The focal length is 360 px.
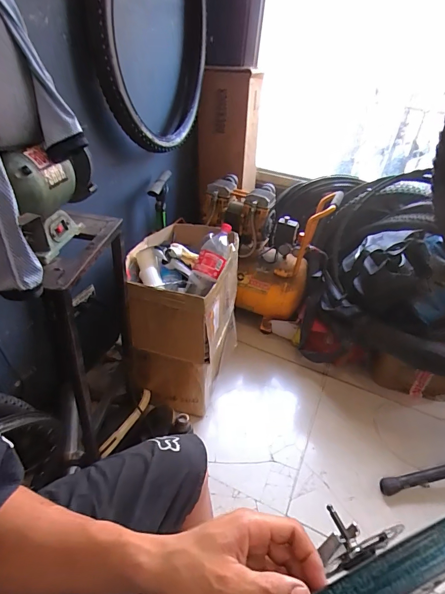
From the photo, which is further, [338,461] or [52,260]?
[338,461]

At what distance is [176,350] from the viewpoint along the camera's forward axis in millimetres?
1096

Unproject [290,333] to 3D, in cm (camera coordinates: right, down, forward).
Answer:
(29.6, 15.8, 156.6)

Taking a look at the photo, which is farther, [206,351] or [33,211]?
[206,351]

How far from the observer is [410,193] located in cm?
136.9

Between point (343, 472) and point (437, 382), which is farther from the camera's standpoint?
point (437, 382)

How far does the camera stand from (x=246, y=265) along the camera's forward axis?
1.464m

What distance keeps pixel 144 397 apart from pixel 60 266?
0.677 meters

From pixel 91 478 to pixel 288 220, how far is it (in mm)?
1103

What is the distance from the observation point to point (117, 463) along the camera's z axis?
0.574 meters

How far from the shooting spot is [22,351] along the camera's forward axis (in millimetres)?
1011

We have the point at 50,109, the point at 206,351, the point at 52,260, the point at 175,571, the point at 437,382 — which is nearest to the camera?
the point at 175,571

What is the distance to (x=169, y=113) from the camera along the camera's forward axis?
1.824 m

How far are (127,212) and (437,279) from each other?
112.4 cm

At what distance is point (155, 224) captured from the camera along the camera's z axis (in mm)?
1358

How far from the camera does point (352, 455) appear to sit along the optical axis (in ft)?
3.909

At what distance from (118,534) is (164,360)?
0.834 metres

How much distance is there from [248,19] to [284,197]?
66.0cm

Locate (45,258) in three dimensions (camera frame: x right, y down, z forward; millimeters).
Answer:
(-329, -71, 667)

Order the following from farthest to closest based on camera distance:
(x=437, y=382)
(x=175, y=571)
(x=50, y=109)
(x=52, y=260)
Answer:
(x=437, y=382) > (x=52, y=260) > (x=50, y=109) > (x=175, y=571)

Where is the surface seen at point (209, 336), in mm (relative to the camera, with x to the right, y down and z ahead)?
(-37, 118, 1067)

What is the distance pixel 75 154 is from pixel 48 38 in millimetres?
340

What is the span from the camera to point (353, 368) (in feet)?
4.724
